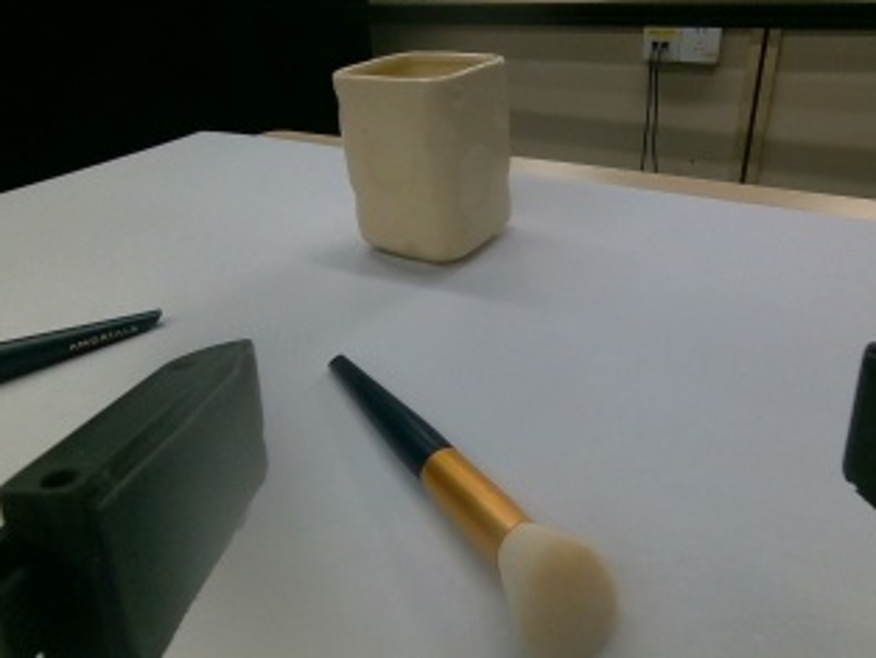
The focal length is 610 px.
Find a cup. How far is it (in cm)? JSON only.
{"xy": [421, 99], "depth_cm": 31.2}
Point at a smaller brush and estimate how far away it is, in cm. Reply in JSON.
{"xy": [558, 583], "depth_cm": 15.6}
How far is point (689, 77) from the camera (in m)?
1.391
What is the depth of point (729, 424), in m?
0.237
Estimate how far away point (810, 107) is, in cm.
132.8
